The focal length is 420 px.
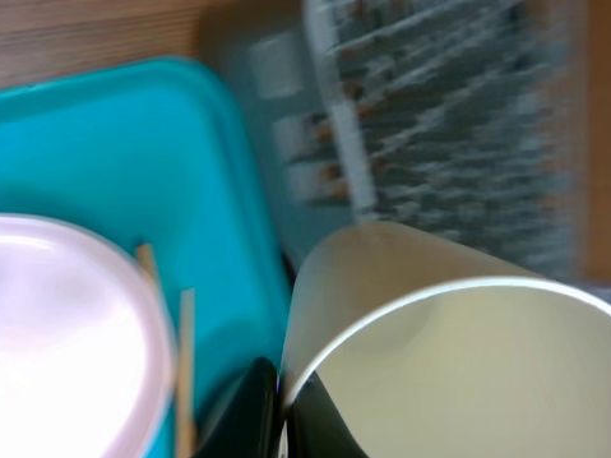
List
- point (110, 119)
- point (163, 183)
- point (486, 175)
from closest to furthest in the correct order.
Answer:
point (110, 119), point (163, 183), point (486, 175)

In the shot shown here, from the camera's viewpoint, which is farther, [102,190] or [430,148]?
[430,148]

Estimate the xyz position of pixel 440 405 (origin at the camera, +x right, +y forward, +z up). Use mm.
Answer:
(44, 137, -57)

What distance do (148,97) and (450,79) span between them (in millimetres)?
366

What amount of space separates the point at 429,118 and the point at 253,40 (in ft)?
0.92

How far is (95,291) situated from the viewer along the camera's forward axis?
236mm

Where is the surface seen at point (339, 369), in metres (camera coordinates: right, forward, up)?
(0.012, 0.145, -0.049)

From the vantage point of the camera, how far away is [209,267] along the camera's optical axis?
11.65 inches

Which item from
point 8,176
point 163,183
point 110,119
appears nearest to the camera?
point 8,176

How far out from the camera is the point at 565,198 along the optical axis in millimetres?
664

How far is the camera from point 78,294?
9.05 inches

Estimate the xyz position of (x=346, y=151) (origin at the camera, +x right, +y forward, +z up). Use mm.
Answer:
(23, 243, 45)

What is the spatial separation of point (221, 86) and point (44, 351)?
0.19m

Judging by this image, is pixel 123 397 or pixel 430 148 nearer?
pixel 123 397

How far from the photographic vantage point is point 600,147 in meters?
0.78

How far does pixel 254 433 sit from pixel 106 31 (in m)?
0.25

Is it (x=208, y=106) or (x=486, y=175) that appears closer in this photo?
(x=208, y=106)

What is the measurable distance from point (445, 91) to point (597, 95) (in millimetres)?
438

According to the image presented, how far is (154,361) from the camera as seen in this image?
259 mm

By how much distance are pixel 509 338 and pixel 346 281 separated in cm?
6.2

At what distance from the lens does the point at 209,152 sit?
0.939ft

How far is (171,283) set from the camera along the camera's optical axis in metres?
0.28

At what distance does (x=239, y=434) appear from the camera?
60 millimetres
